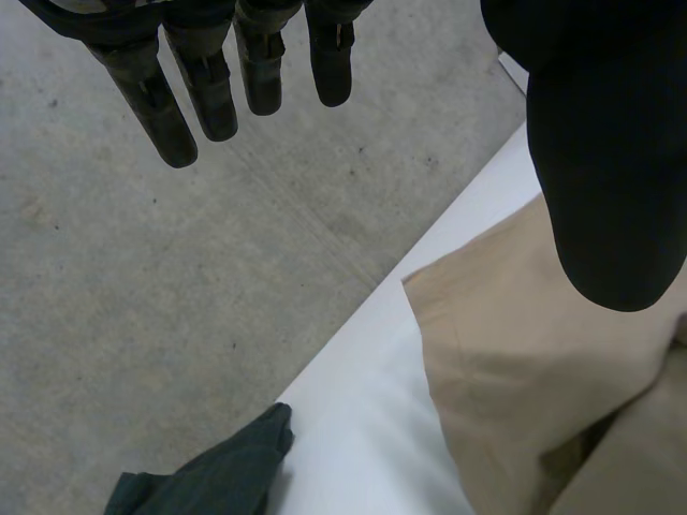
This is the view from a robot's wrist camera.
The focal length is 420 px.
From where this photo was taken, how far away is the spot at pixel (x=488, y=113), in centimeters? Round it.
72 centimeters
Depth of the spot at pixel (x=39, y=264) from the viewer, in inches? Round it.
21 inches
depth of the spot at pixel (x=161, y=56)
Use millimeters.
574 millimeters
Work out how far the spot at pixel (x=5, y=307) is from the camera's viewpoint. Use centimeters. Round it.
52 centimeters
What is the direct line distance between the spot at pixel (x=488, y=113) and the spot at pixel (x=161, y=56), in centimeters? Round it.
52 centimeters
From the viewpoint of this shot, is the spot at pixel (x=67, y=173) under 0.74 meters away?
yes
